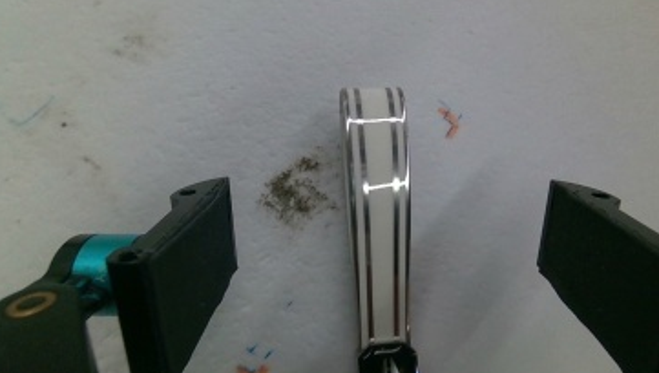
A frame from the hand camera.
- sensor-to-shiny metal handle @ column 376, row 236 distance: 10.6 centimeters.
- camera proximity point column 650, row 234 vs point column 271, row 15: Point column 650, row 234.
- point column 307, row 6 to point column 376, row 244 depth separation: 3.0 centimeters.
- point column 570, row 22 depth: 13.9 centimeters.
